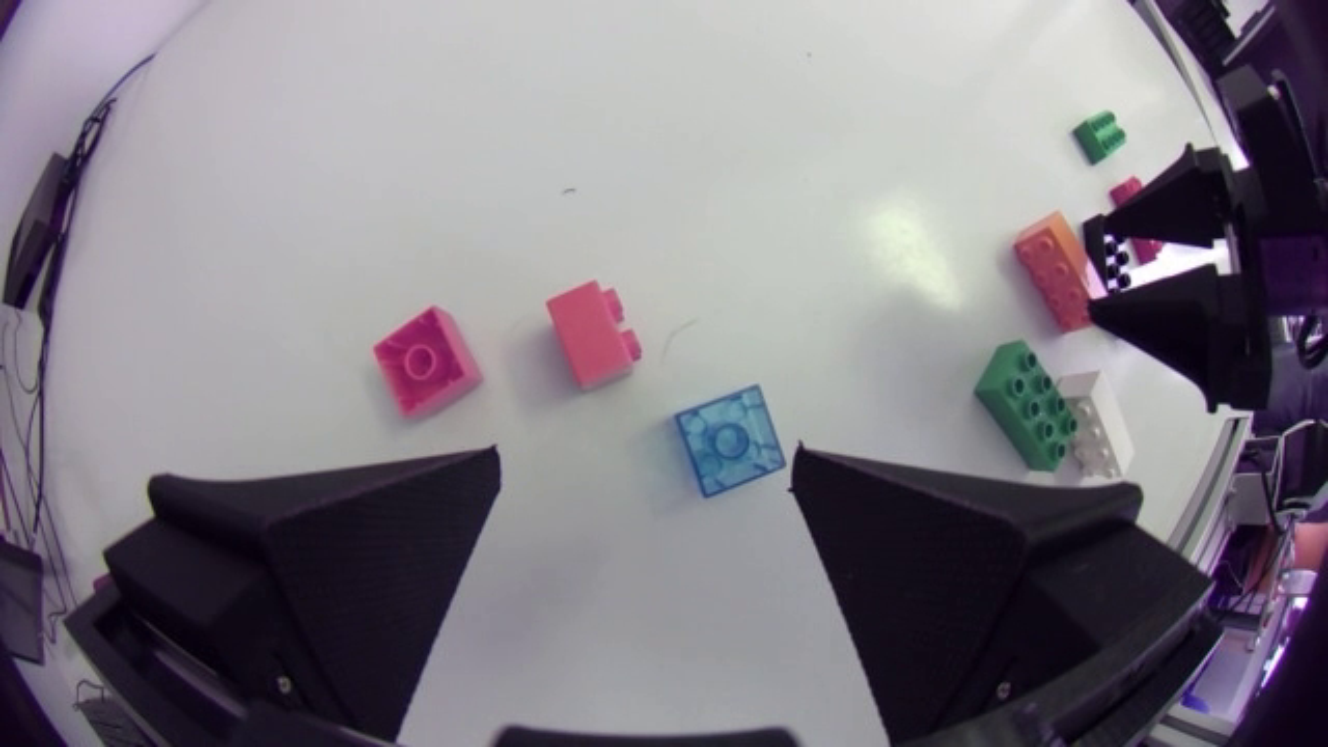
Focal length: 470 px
Would nudging the camera rightward bring the small red plastic brick at (x=426, y=362) closer to the middle of the view?
Answer: No
From the camera's view, the small red plastic brick at (x=426, y=362) is not on which side of the small translucent blue brick at (x=727, y=426): right or left?
Answer: Right
